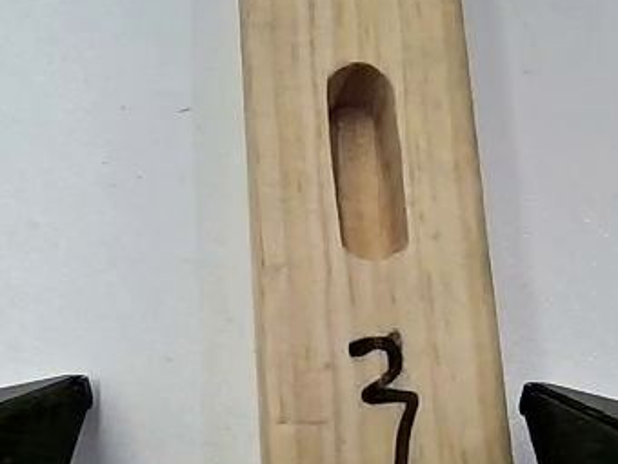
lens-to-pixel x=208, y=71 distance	0.125 m.
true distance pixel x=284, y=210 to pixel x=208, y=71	0.050 m.
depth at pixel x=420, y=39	0.102 m.
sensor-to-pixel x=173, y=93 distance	0.122 m.
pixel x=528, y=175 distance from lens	0.123 m.
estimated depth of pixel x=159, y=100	0.121 m.
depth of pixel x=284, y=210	0.089 m.
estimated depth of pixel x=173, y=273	0.108 m.
